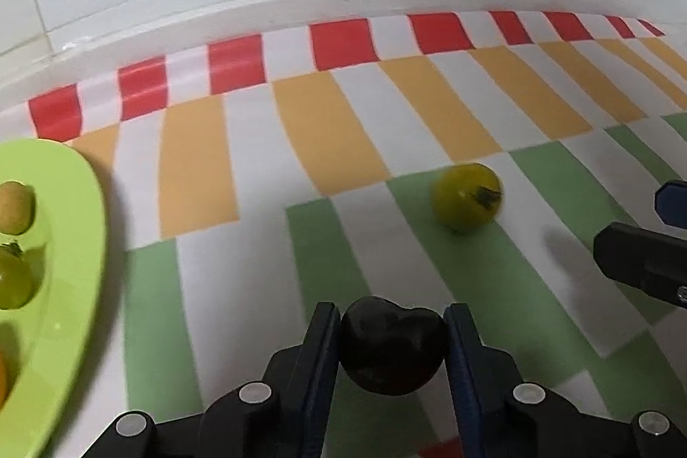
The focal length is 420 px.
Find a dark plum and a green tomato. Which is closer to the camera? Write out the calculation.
Dark plum: at (393, 354), depth ≈ 10.5 cm
Green tomato: at (466, 197), depth ≈ 16.3 cm
Comparison: 10.5 < 16.3
Closer to the camera: dark plum
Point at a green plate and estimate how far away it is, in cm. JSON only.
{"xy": [68, 223], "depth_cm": 15.0}
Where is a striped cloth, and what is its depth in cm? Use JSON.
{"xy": [328, 127], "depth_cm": 22.1}
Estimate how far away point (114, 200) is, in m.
0.179
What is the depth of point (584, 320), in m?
0.151
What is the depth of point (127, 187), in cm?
18.6
